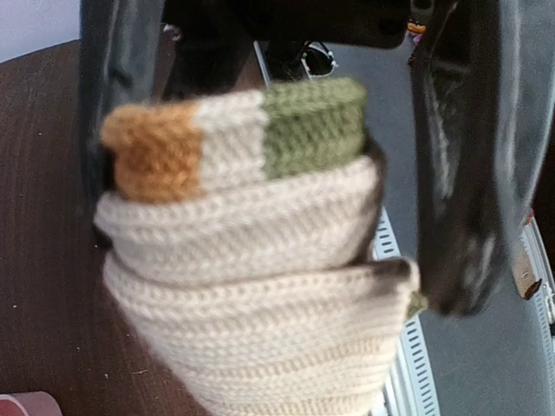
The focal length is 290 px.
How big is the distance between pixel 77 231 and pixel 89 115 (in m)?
0.367

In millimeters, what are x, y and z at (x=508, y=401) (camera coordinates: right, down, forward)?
(412, 341, 354)

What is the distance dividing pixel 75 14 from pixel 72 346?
640mm

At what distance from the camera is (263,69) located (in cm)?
47.5

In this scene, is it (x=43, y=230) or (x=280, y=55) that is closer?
(x=43, y=230)

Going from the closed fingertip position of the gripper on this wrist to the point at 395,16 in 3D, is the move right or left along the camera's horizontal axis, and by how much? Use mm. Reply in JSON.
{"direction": "right", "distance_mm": 32}

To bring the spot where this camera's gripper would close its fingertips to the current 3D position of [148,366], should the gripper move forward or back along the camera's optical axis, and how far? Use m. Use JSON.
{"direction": "forward", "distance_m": 0.190}

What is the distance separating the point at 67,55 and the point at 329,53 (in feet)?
1.748

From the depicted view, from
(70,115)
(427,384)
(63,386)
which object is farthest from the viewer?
(70,115)

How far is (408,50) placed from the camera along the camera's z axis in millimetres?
621

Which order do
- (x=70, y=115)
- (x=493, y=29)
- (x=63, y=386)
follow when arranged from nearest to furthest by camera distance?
(x=493, y=29)
(x=63, y=386)
(x=70, y=115)

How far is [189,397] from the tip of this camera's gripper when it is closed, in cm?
26.7

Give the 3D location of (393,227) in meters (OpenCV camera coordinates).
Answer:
(0.162, 0.016, 0.416)

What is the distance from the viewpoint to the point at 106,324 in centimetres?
28.7

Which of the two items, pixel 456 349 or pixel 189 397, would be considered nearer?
pixel 189 397

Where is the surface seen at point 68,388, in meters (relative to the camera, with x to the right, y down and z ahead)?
(-0.262, 0.209, 0.245)

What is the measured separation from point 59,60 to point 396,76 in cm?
70.5

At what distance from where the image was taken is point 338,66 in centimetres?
52.5

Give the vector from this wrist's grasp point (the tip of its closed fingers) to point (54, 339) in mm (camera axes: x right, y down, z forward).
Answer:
(-286, 98, 168)

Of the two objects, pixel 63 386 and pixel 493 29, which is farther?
pixel 63 386

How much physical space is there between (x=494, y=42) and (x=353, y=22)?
0.060 metres

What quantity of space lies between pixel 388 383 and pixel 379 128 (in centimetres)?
41.0

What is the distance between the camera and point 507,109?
29 mm

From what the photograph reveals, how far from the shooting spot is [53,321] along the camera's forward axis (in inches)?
10.56

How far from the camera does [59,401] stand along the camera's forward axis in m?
0.234

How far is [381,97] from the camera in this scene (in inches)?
20.40

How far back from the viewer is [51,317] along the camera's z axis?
269 millimetres
